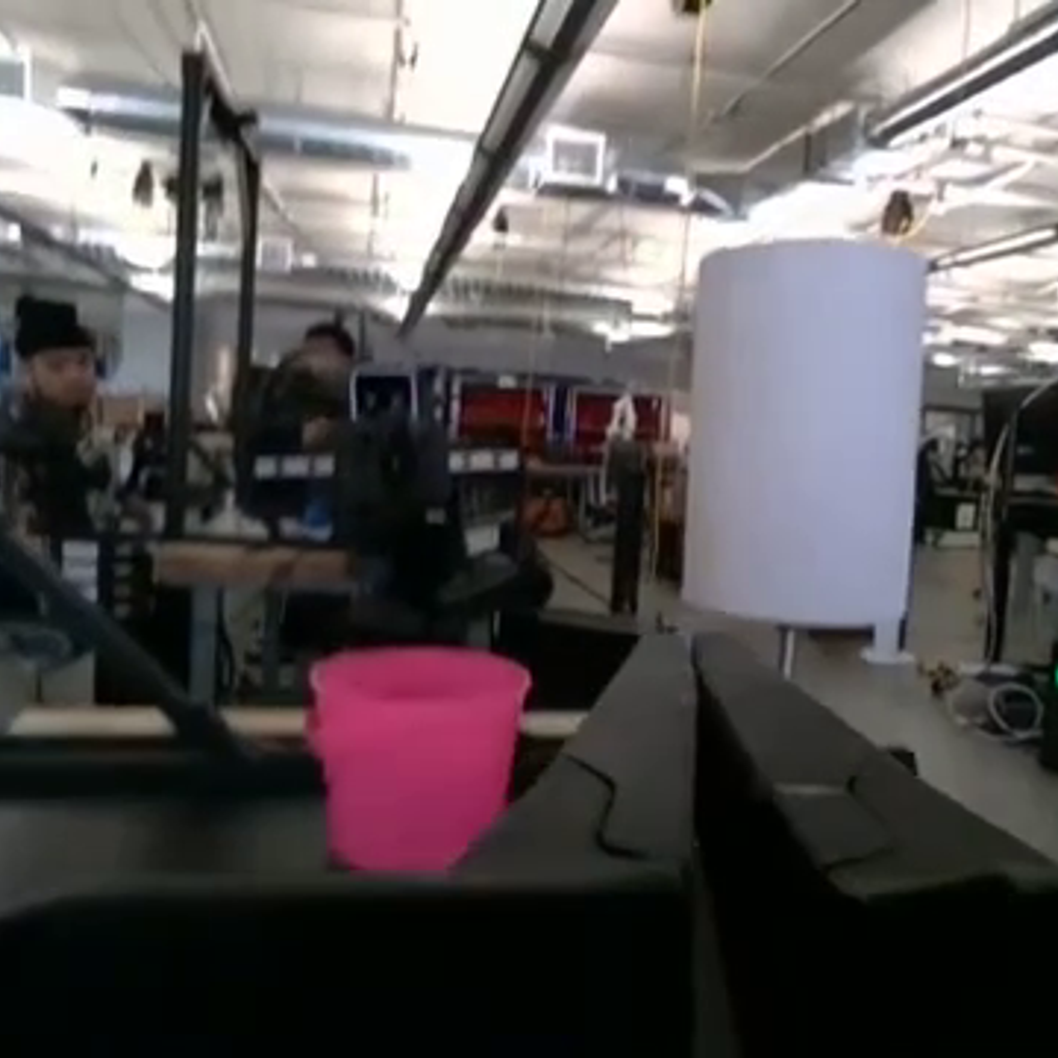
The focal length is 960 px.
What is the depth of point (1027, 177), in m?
4.791
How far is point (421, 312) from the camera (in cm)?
501.9
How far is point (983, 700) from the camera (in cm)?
382.2
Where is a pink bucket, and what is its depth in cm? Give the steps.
Pixel: (415, 747)
Endpoints: (318, 759), (512, 759)
Apparent size = 512 - 318 = 194 px
Real size: about 12.1 cm
Distance = focal length * real size / apparent size = 960 * 12.1 / 194 = 59.9 cm
